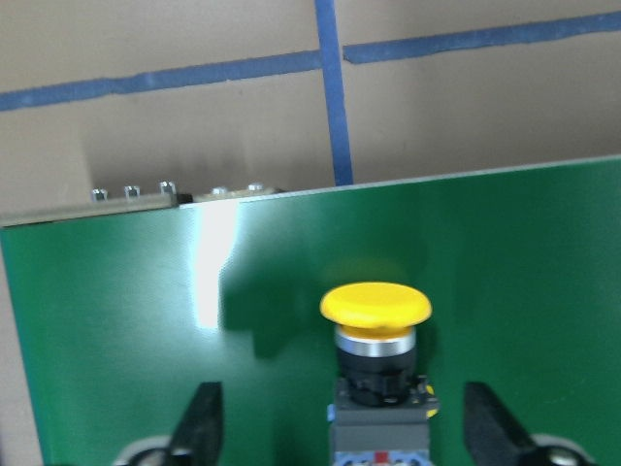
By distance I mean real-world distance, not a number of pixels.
Measured point to point, the spot at column 335, row 20 and the spot at column 17, row 221 are 18.0 cm apart.
The distance between the camera and the spot at column 17, row 221 comes out to 18.2 cm.
The extra depth of the spot at column 335, row 20 over the spot at column 342, row 240 is 5.7 cm.
Of the spot at column 402, row 38 and the spot at column 508, row 349, the lower depth value goes to the spot at column 508, row 349.
The range from the camera to the spot at column 186, row 183 is 24.9 cm.
In camera coordinates, the spot at column 585, row 19 has a depth of 23.6 cm.
The vector from the spot at column 585, row 19 to the spot at column 402, row 38 has a length of 9.7 cm.
